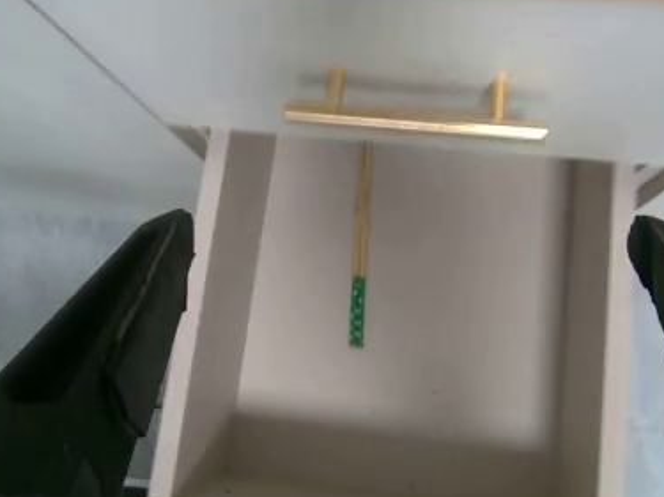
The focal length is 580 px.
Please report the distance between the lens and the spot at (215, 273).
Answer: roughly 487 mm
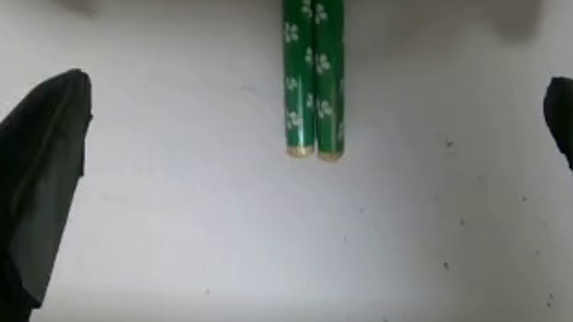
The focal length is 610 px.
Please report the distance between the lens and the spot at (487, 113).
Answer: roughly 151 mm
